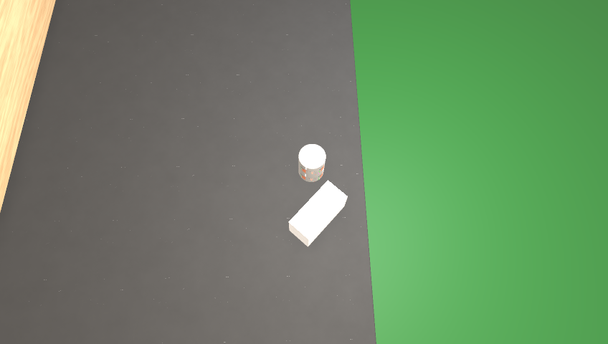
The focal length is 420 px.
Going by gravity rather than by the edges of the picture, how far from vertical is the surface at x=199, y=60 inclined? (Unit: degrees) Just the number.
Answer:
90
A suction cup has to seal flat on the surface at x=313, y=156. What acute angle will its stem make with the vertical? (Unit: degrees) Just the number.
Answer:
0
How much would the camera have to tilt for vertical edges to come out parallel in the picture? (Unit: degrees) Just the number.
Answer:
68
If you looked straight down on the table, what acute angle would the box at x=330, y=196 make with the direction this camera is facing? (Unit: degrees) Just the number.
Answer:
40
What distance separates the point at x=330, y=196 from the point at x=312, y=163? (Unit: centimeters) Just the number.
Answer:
10.0
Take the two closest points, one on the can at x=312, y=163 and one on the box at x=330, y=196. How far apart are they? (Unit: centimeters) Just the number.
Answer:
3.9
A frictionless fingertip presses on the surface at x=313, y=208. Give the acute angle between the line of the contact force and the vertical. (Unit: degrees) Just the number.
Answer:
0
